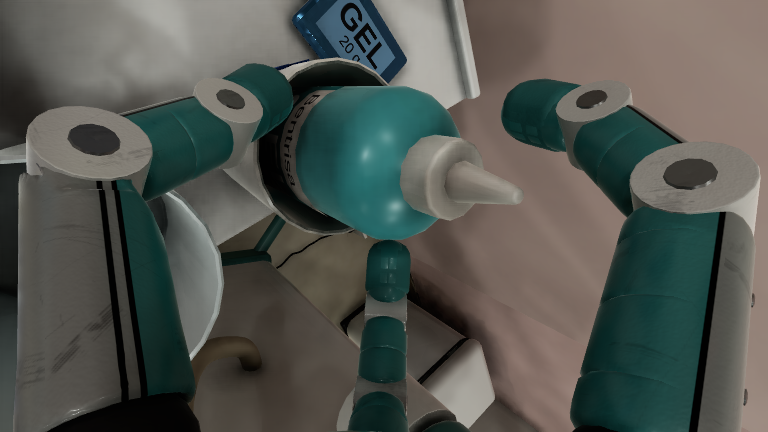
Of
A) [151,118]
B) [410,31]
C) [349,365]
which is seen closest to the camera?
[151,118]

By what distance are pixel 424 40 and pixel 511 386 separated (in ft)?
4.287

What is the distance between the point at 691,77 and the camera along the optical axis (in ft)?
0.953

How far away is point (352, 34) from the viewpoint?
0.239 metres

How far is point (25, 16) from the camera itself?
0.162 meters

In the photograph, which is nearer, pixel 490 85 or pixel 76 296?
pixel 76 296

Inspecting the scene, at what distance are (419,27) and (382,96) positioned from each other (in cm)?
18.7

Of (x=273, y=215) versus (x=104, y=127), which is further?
(x=273, y=215)

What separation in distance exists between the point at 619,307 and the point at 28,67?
0.747ft

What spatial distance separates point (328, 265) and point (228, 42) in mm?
1191

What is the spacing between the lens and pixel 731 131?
0.949 ft

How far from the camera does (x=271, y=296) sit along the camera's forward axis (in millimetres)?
824

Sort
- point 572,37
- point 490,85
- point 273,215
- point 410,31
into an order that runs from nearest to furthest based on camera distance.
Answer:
point 410,31
point 572,37
point 490,85
point 273,215

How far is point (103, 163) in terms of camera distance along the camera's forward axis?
6.6cm

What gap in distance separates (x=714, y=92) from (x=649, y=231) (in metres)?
0.310

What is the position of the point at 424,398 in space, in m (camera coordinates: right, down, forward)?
(0.028, 0.127, 0.274)

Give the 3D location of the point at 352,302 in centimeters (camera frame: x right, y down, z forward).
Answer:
(-11.8, 32.3, 147.0)

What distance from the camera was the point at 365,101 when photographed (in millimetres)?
118

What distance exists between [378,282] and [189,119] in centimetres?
9.3

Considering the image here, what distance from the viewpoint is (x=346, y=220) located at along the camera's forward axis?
12.8 cm

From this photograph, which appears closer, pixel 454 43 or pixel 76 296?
pixel 76 296

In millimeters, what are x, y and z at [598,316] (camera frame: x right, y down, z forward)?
(34, 16, 62)

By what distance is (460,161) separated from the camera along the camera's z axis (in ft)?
0.363
